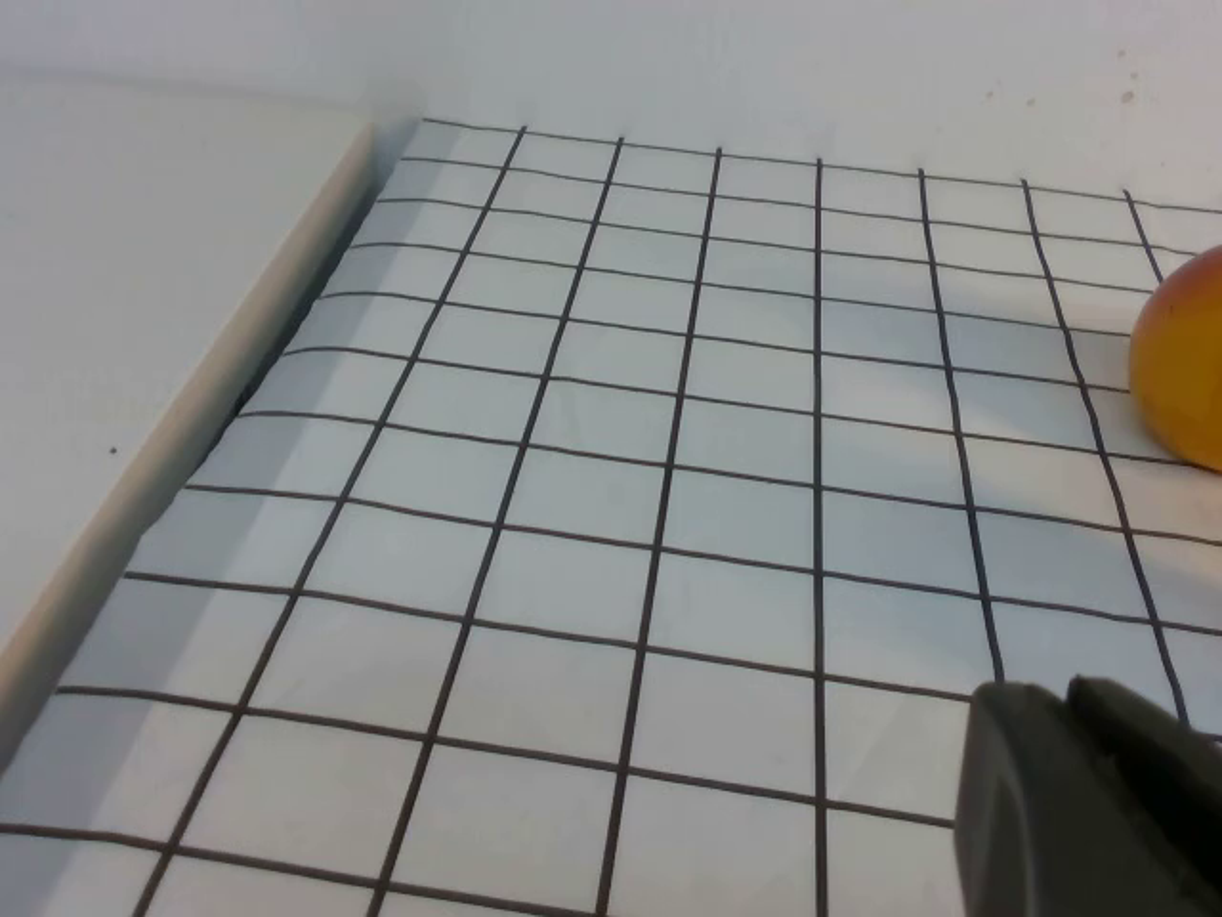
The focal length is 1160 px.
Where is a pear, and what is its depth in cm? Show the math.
Location: (1184, 373)
Edge pixels: (1176, 270), (1176, 457)
Apparent size = 457 - 270 = 187 px
Real size ≈ 5.8 cm
Distance from the camera = focal length * real size / apparent size = 1160 * 5.8 / 187 = 36.0 cm
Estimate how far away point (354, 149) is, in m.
0.484
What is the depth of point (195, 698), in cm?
26.8
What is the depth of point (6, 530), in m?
0.299
